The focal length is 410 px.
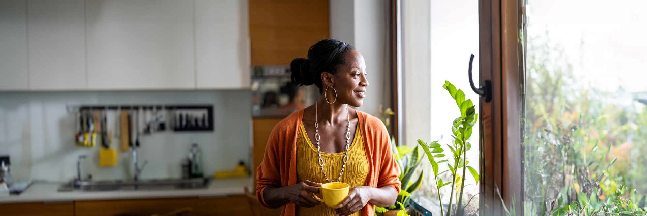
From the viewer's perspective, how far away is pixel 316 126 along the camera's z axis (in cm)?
124

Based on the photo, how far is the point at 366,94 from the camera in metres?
2.25

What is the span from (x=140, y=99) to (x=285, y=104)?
47.6 inches

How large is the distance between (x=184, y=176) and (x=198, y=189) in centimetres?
46

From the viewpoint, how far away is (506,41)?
4.06 feet

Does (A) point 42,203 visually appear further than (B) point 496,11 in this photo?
Yes

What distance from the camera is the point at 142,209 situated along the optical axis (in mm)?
2713

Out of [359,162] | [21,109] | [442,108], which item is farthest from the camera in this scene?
[21,109]

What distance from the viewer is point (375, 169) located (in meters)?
1.23

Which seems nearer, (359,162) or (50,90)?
(359,162)

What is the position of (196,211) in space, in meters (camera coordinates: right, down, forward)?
(-0.86, 0.70, 2.77)

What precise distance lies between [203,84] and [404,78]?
145 cm

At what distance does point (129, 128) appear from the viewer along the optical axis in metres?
3.15

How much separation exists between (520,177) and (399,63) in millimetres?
1064

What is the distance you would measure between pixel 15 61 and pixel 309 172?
260 centimetres

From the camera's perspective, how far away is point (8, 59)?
8.98 ft

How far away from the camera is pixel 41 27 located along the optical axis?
2.74 meters

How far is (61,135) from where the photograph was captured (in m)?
3.15

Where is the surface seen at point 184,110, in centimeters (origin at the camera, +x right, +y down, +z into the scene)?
(-109, 2, 321)

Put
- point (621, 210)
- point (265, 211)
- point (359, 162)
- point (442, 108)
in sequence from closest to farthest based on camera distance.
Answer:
1. point (621, 210)
2. point (359, 162)
3. point (442, 108)
4. point (265, 211)

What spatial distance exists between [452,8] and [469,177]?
654 millimetres

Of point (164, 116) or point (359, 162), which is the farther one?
point (164, 116)

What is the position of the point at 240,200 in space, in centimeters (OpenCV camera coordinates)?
(-57, 64, 282)
